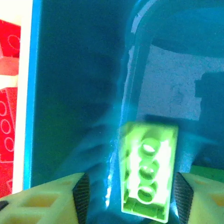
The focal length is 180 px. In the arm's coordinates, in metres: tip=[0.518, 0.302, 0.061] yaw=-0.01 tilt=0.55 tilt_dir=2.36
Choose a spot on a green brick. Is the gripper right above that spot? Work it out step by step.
Green brick: pixel (148, 170)
Spot straight below the gripper: (146, 166)
Gap right in the image ~ 0.000 m
Gap up in the image ~ -0.003 m
Image right, in the arm's axes = (cos(yaw), sin(yaw)) = (cos(-0.01), sin(-0.01)) = (1.000, -0.010)
Image up, in the arm's axes = (-sin(yaw), cos(yaw)) = (0.010, 1.000)
Move = gap right * image right + gap up * image up = 0.000 * (1.000, -0.010) + (-0.003) * (0.010, 1.000) = (0.000, -0.003) m
Target = tip + move = (0.518, 0.302) + (0.000, -0.003) = (0.518, 0.299) m
Distance to move = sqrt(0.000**2 + (-0.003)**2) = 0.003 m
Lined up (within 0.02 m)? 0.003 < 0.02, so yes
